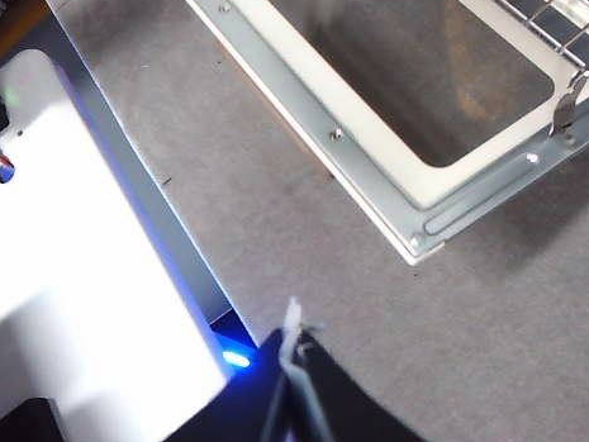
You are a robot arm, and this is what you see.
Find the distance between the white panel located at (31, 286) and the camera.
456 mm

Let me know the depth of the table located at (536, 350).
325 mm

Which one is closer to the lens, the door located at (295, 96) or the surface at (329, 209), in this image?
the door located at (295, 96)

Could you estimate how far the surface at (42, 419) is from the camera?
415 mm

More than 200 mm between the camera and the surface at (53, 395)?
yes

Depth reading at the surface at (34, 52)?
524 mm

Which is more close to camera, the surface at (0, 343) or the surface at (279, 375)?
the surface at (279, 375)

